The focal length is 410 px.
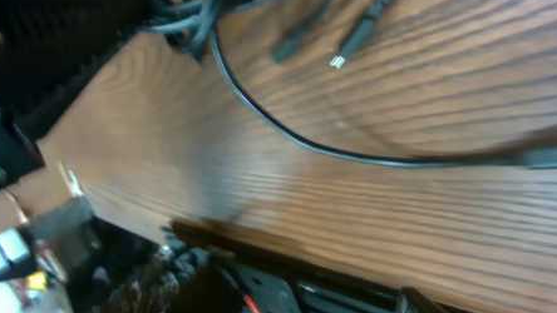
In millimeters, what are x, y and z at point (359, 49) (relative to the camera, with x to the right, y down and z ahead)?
(41, -55, 207)

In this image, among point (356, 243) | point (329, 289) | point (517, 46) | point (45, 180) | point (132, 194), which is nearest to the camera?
point (517, 46)

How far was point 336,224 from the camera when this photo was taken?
0.288 m

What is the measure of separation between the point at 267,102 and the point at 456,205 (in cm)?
13.5

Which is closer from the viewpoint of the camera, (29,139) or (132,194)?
(29,139)

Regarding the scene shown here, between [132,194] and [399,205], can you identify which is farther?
[132,194]

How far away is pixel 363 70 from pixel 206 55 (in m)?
0.135

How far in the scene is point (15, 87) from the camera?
0.151m

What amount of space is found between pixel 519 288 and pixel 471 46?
0.127m

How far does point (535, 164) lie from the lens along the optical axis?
0.173 metres

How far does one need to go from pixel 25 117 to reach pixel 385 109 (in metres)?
0.166

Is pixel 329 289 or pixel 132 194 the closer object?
pixel 329 289

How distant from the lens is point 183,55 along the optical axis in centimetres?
32.3

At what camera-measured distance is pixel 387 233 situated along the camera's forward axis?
0.841 ft

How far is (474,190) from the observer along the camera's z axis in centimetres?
19.9

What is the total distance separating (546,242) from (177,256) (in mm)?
359

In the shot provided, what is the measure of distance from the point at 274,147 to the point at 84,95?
0.357 m

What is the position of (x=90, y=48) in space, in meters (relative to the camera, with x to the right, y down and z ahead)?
(-0.079, -0.046, 0.170)

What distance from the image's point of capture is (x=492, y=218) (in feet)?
0.654

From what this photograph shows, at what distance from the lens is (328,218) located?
0.292m

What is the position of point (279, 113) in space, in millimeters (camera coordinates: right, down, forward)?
(1, -29, 275)

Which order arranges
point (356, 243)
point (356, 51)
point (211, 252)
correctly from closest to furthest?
point (356, 51) < point (356, 243) < point (211, 252)

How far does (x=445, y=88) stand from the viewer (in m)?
0.185
